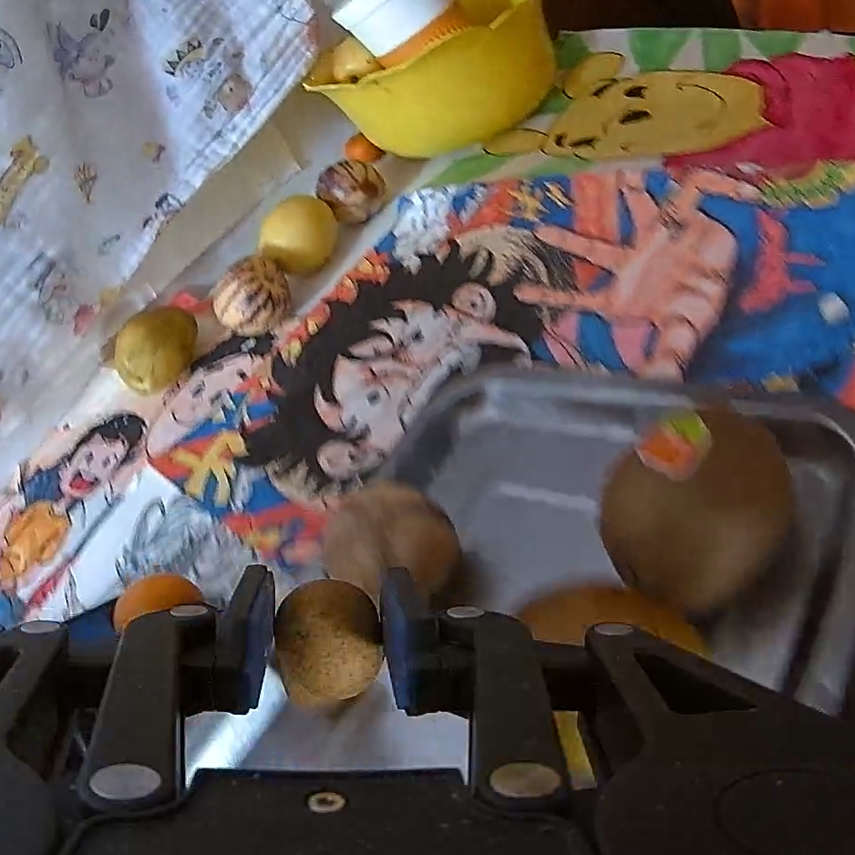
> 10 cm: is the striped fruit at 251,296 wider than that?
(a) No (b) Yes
(a) No
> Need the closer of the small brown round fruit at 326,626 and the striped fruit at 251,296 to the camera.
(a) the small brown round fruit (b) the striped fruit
(a) the small brown round fruit
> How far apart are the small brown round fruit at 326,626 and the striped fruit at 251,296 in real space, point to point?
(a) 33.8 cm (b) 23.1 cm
(a) 33.8 cm
